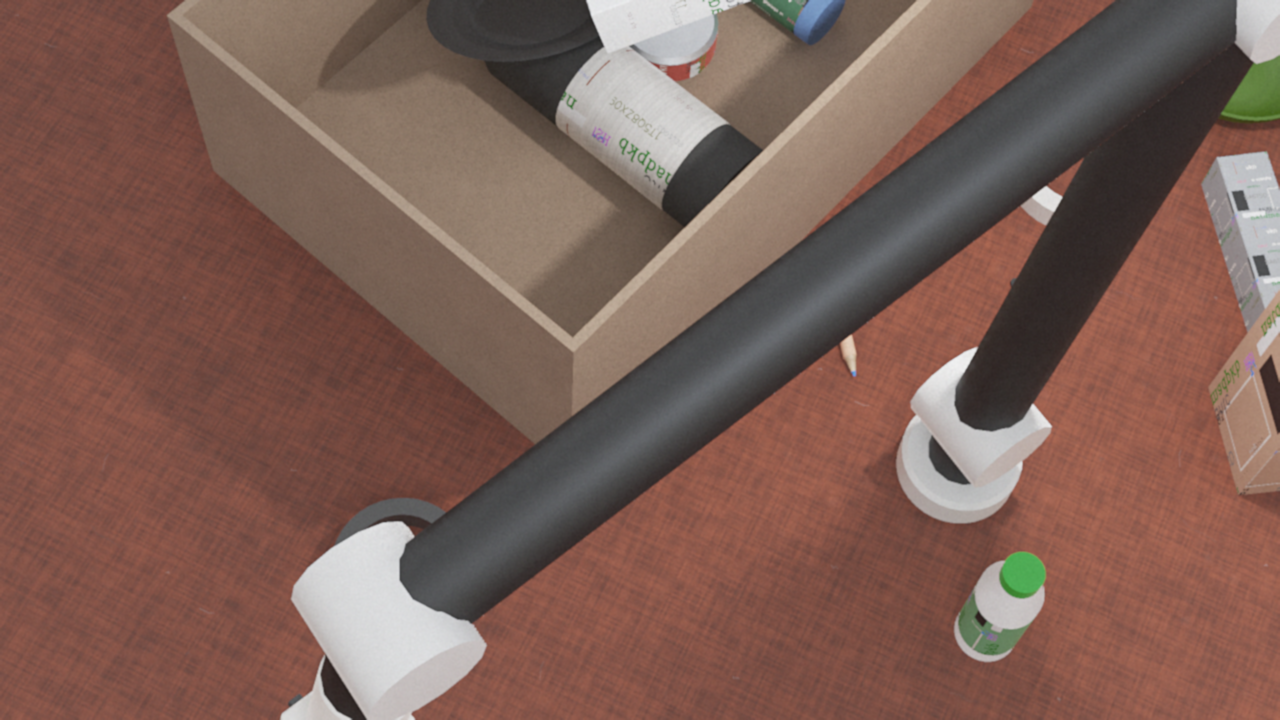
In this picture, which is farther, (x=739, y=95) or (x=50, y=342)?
(x=739, y=95)

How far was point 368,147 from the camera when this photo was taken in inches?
64.88

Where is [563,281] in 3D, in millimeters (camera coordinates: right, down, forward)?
(-62, -64, 1602)

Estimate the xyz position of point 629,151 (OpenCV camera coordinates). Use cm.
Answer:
(-0.8, -16.6, 157.8)

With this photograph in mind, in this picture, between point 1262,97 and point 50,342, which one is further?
point 1262,97

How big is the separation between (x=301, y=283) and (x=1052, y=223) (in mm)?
646

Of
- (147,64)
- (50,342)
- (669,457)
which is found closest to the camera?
(669,457)

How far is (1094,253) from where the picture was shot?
120.4 centimetres

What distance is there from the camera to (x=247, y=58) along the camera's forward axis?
5.080 ft

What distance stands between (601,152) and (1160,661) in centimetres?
58.9

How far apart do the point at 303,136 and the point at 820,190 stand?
41.8 cm

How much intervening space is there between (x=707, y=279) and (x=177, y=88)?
50.8cm

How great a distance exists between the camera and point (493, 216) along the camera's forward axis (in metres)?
1.62

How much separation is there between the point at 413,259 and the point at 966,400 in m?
0.41

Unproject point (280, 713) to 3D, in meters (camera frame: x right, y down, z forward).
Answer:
(-0.263, 0.258, 1.444)

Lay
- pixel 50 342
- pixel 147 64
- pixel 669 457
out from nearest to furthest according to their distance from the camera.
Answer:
1. pixel 669 457
2. pixel 50 342
3. pixel 147 64

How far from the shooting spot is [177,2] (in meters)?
1.71

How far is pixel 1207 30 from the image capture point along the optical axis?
0.98 meters

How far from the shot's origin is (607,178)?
5.396 ft

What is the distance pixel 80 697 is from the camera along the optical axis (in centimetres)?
144.3

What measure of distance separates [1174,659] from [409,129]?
747mm

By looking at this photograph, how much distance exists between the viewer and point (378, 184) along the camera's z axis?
1.38 m
